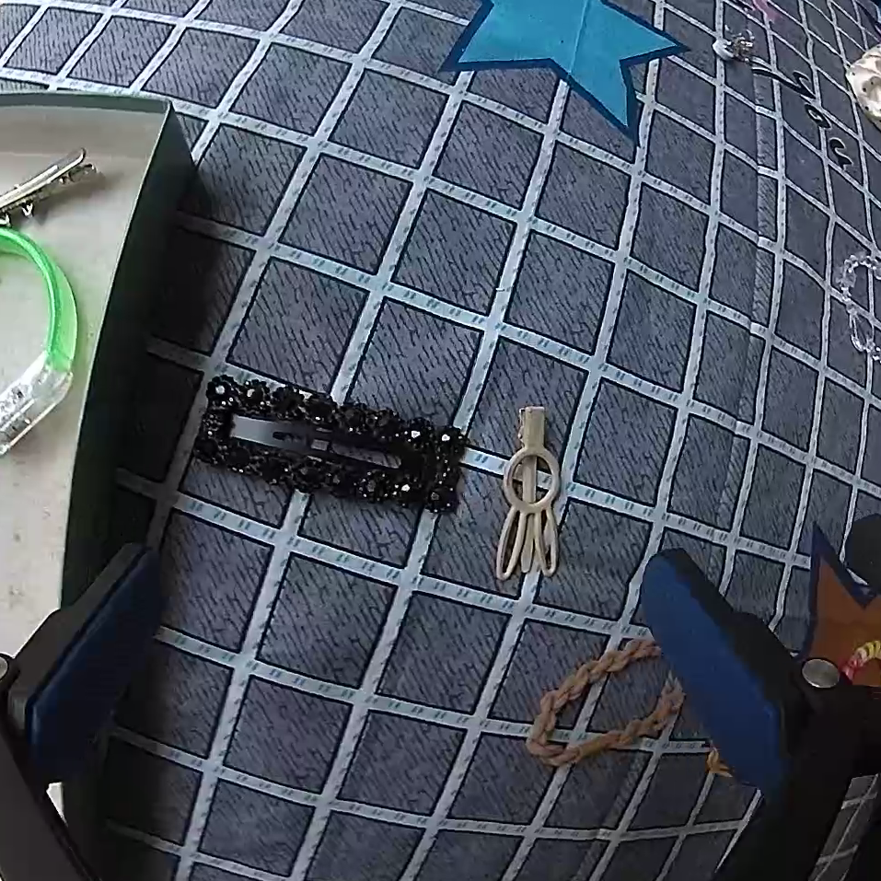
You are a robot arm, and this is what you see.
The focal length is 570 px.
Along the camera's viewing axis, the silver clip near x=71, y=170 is 16.2 cm out.
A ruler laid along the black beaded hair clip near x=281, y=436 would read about 8.0 cm.
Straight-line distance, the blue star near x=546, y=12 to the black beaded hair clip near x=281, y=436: 22.0 cm.
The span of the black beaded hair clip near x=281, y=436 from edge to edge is 2.7 cm.
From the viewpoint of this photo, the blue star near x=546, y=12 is 21.6 cm away.
